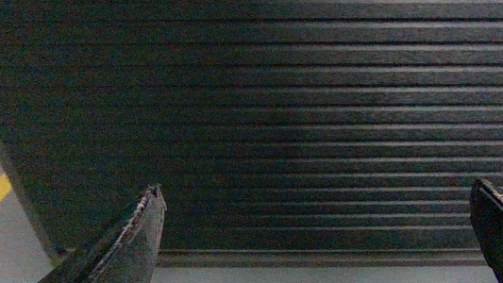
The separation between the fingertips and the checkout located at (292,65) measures 288 mm.
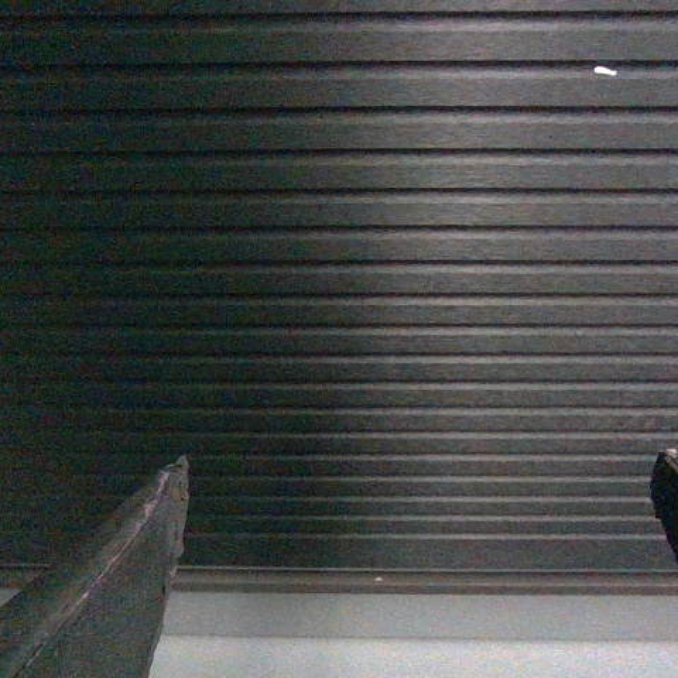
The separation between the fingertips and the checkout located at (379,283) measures 273 mm.
